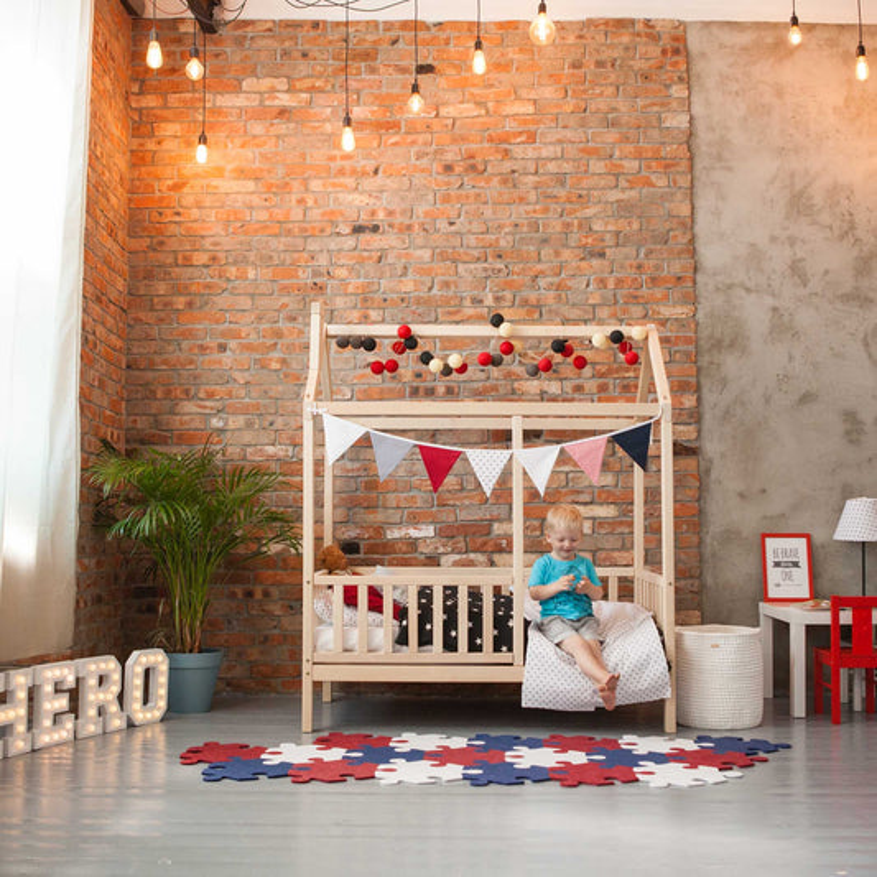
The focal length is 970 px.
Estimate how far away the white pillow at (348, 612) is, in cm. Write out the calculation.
Edge pixels: (316, 594), (382, 625)
True size ≈ 31.1 cm
Size in pixels = sqrt((382 - 316)^2 + (625 - 594)^2) = 73 px
Depth = focal length * true size / size in pixels = 970 * 31.1 / 73 = 413.2 cm
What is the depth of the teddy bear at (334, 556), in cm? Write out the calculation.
Edge pixels: (317, 559), (348, 560)
True size ≈ 13.6 cm
Size in pixels = sqrt((348 - 317)^2 + (560 - 559)^2) = 31 px
Depth = focal length * true size / size in pixels = 970 * 13.6 / 31 = 425.5 cm
